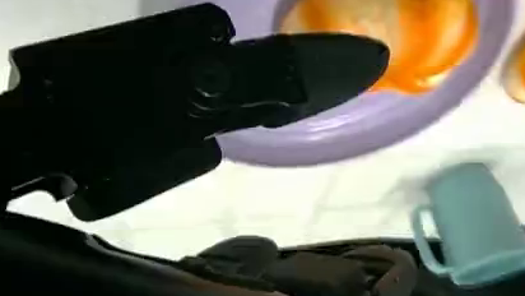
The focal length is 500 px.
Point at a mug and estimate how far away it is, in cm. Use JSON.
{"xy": [486, 243], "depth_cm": 42.6}
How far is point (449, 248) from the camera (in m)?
0.45
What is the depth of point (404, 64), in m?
0.24
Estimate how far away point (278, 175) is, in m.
0.41
